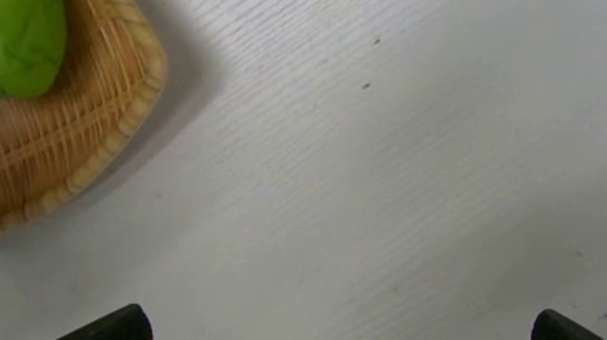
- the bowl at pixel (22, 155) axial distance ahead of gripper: 6.7 inches
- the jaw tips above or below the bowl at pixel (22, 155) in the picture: Below
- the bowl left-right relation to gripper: Left
